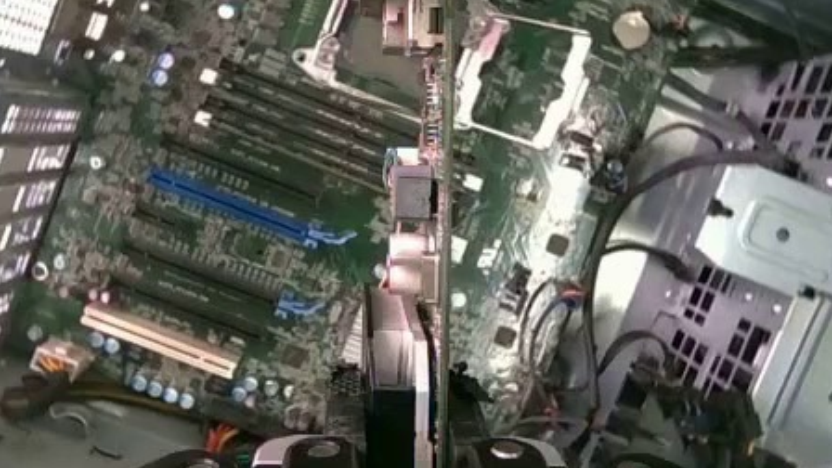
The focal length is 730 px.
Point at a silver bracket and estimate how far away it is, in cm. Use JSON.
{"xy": [779, 233], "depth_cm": 32.5}
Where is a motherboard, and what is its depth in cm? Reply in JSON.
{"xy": [216, 242], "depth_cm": 39.7}
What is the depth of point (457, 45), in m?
0.392
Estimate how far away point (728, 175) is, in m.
0.322
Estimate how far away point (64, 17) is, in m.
0.361
